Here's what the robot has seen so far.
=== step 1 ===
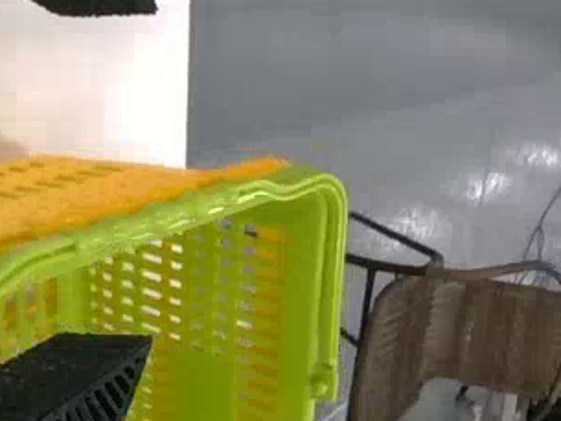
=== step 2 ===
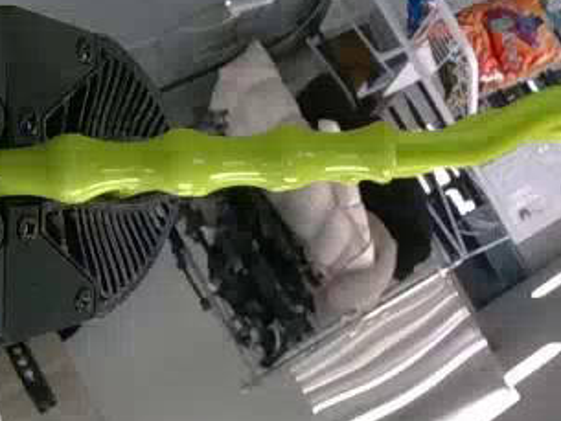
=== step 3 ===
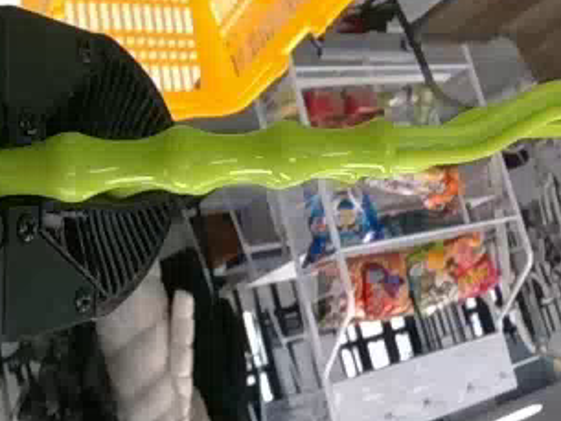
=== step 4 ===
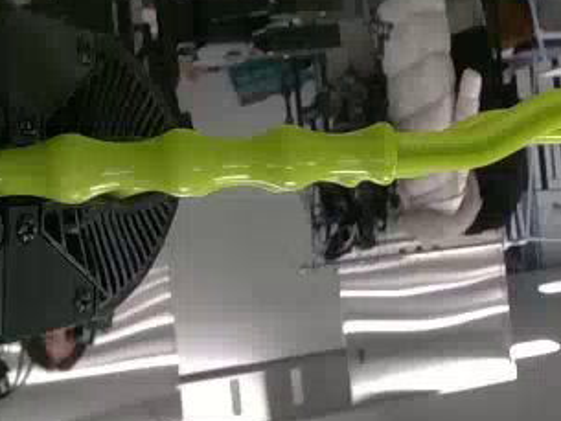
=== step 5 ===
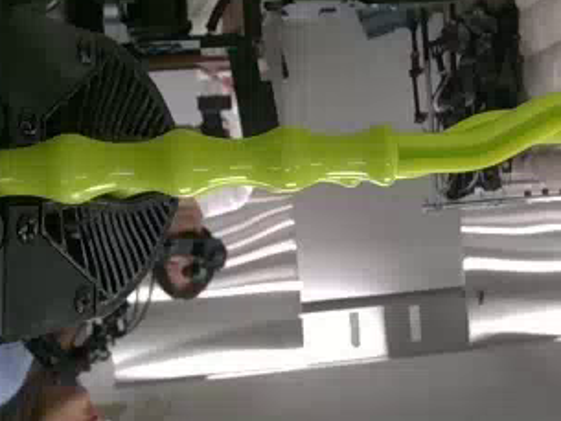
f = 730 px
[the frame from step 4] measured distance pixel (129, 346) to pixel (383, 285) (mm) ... 1419
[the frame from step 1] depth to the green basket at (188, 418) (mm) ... 486
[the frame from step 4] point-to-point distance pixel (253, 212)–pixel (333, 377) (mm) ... 1045
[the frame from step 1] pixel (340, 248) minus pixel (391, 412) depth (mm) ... -1395
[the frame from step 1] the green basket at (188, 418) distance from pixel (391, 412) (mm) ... 1404
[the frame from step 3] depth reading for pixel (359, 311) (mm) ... 2217
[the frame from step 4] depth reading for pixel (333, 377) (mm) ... 4116
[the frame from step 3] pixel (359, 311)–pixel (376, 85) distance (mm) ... 732
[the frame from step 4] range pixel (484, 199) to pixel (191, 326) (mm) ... 1751
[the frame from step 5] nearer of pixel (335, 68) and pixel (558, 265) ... pixel (558, 265)
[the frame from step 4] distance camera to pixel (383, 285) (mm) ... 4097
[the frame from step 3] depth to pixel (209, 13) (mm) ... 870
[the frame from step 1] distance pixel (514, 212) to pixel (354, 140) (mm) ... 1603
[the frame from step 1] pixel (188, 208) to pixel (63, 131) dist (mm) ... 234
